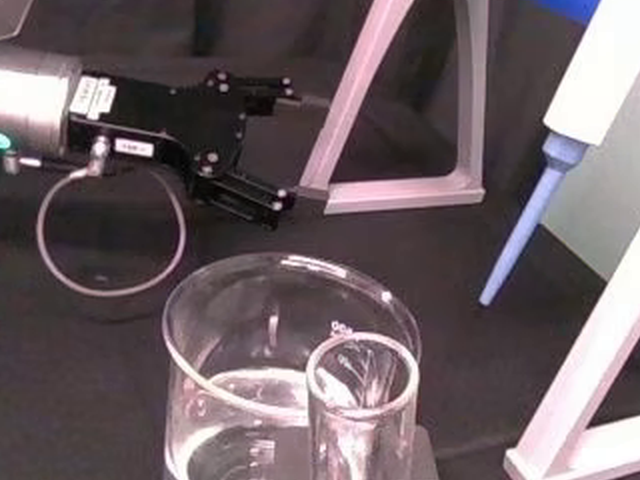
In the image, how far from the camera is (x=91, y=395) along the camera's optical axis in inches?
16.36

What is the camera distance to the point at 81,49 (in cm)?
85.8

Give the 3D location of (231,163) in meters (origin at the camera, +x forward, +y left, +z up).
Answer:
(0.432, 0.049, 0.043)

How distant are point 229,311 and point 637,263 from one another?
182mm

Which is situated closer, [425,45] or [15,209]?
[15,209]

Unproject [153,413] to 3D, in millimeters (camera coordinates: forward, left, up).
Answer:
(413, 87, -90)

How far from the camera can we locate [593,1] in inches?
15.61

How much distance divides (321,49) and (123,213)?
461mm

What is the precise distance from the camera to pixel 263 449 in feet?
0.879

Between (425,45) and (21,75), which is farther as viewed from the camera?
(425,45)

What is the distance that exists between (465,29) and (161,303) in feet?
0.987

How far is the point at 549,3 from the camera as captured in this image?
427 mm

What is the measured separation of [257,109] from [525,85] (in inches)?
24.33

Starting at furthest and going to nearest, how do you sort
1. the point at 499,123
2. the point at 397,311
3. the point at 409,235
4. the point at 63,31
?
the point at 499,123 → the point at 63,31 → the point at 409,235 → the point at 397,311

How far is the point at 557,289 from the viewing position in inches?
22.70

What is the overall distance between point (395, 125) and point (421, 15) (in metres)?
0.225

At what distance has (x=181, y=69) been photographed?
2.771 ft

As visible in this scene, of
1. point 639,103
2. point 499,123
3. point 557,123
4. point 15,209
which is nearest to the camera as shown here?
point 557,123

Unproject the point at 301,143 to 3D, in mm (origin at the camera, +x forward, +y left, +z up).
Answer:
(717, 17, 89)

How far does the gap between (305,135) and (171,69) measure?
0.202m

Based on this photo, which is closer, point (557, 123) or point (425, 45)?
point (557, 123)

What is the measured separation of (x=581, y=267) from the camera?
0.607m

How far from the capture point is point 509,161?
107.3 centimetres
